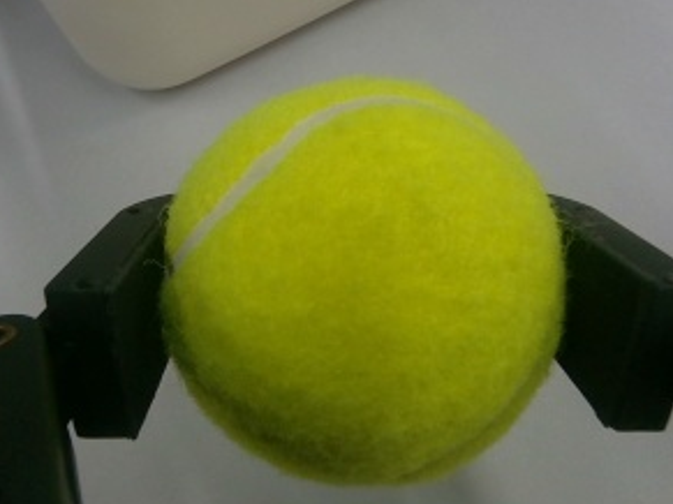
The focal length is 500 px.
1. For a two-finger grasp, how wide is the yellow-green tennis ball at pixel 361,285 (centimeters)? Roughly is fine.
6 centimeters
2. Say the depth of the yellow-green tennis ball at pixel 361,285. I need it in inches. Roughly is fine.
3 inches
